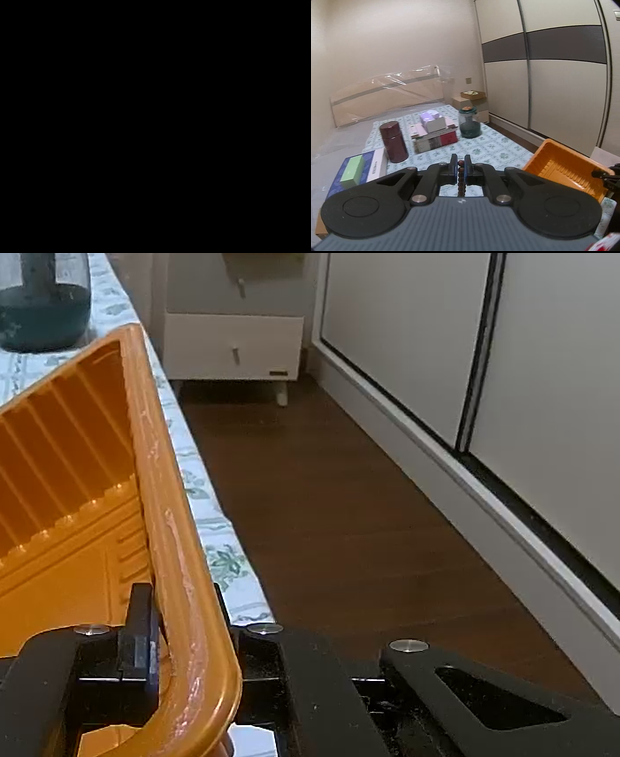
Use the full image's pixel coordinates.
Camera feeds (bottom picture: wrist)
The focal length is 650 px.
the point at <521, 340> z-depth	1.32 m
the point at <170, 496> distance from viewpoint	0.15 m
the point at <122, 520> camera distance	0.29 m
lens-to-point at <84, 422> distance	0.31 m
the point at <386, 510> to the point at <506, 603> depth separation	0.26 m
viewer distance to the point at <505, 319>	1.36 m
